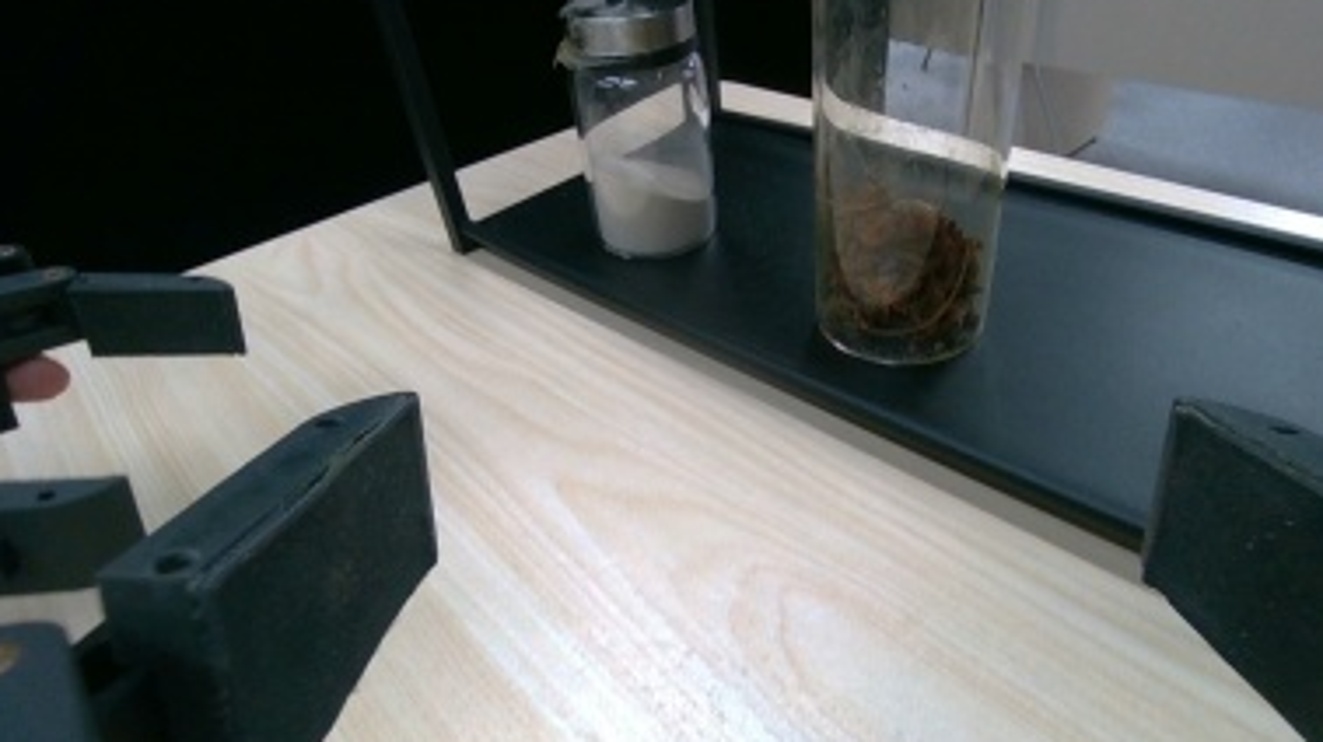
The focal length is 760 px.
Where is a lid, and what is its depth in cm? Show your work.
Pixel: (628, 22)
Opposite edges: (570, 32), (690, 8)
Span in pixels = √((690 − 570)² + (32 − 8)²) = 122 px
Real span ≈ 4.9 cm
Distance = focal length × real span / span in pixels = 760 × 4.9 / 122 = 30.5 cm
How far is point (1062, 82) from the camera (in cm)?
177.4
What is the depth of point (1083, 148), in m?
2.06
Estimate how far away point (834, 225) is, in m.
0.27
